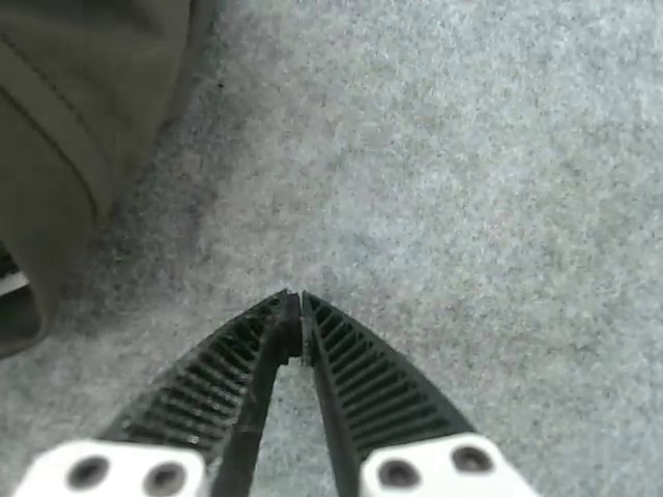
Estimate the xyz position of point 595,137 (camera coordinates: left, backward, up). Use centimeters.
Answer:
(-8.5, -14.9, 3.3)

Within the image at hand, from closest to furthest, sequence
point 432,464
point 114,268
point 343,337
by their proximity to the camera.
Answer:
1. point 432,464
2. point 343,337
3. point 114,268

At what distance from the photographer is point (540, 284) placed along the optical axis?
14.4 cm

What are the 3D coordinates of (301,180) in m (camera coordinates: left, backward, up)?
(0.007, -0.139, 0.018)

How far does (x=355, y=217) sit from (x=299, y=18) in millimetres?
63

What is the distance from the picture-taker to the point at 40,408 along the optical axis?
129 millimetres

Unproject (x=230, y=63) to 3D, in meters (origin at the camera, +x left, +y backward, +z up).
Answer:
(0.029, -0.141, 0.053)

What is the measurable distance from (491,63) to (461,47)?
0.42 inches

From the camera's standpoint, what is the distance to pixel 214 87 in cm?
14.0

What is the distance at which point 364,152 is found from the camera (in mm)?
142

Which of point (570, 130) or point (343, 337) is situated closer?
point (343, 337)

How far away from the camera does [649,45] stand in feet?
0.502

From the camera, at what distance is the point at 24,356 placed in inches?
5.11

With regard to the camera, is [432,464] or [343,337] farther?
[343,337]

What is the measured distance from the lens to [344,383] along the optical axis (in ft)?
0.308

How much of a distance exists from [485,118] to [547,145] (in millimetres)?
21

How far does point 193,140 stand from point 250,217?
0.028 metres

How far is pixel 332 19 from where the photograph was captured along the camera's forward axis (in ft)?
0.474

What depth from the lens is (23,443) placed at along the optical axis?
0.419ft

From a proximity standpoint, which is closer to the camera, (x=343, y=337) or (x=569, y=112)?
(x=343, y=337)

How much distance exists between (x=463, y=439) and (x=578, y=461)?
90mm

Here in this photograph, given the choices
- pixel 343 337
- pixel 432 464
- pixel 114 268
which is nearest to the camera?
pixel 432 464

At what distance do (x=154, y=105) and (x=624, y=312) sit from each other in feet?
0.491
